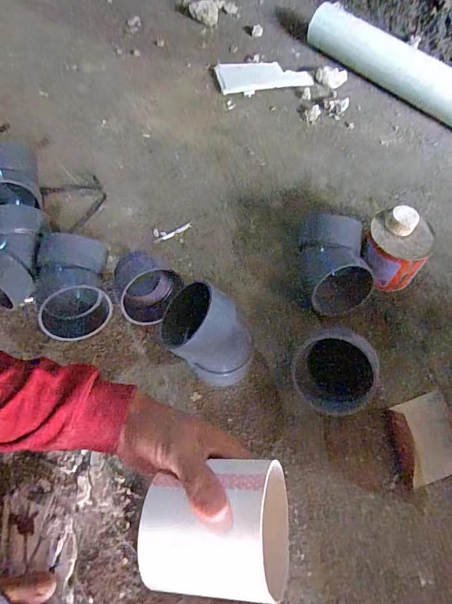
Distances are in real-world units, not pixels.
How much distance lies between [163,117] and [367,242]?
0.56 m

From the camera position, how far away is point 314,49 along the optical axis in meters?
1.01

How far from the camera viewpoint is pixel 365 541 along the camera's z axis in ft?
1.55

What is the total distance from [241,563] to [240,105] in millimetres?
906

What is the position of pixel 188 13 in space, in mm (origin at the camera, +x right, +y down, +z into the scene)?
(-98, -757, 1033)

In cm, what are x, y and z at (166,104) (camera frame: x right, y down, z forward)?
(-13.8, -45.7, 91.0)

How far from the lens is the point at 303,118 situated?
90.0cm

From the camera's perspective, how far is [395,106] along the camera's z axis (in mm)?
912

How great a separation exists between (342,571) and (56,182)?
754mm

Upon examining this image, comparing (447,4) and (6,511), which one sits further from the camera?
(447,4)

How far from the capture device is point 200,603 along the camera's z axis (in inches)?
17.11

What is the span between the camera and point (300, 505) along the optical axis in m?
0.49

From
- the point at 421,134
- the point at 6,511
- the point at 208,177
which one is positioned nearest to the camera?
the point at 6,511

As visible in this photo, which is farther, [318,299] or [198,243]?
[198,243]

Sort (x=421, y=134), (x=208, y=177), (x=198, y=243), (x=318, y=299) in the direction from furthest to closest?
1. (x=421, y=134)
2. (x=208, y=177)
3. (x=198, y=243)
4. (x=318, y=299)

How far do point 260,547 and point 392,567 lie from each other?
31.8 cm

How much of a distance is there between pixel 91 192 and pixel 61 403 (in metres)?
0.52

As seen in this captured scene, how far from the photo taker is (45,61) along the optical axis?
0.86 meters

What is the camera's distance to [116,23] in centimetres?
100.1

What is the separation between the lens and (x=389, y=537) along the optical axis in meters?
0.48

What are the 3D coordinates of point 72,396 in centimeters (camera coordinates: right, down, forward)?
(-12.3, 7.6, 31.7)

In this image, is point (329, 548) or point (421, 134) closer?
point (329, 548)

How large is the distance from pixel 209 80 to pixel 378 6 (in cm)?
58.7
